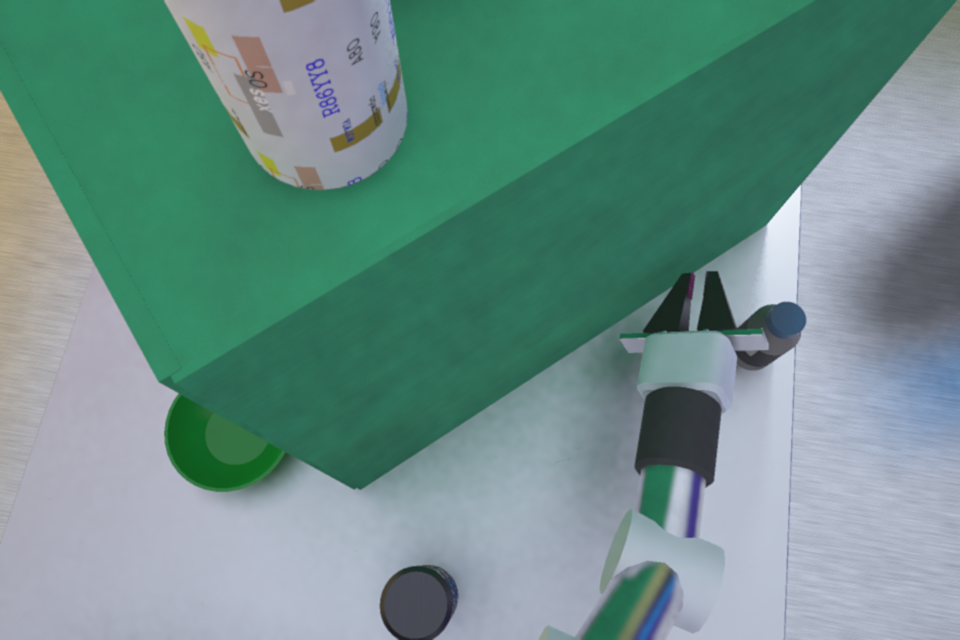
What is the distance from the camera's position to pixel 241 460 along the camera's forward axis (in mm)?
706

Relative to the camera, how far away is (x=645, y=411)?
1.957ft

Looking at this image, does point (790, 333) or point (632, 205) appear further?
point (790, 333)

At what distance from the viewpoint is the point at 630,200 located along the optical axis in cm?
42.1

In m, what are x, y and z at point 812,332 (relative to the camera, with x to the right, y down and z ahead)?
(0.716, 0.027, 1.642)

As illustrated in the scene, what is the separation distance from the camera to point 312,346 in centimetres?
32.8

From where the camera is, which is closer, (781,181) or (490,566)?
(781,181)

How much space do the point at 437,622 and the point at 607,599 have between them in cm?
13.0

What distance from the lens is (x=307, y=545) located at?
687 mm

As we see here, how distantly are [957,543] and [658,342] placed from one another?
1.271m

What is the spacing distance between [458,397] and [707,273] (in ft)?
0.797

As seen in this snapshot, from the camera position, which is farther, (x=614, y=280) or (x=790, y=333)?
(x=790, y=333)

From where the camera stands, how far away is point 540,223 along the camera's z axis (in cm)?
36.6

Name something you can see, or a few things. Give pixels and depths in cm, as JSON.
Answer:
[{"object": "can", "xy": [418, 602], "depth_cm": 54.6}]

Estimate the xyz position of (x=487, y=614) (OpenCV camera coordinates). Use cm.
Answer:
(0.7, 25.8, 66.9)

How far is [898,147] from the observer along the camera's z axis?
1.776m

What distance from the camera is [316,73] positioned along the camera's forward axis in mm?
230

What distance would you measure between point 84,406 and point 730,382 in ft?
1.930
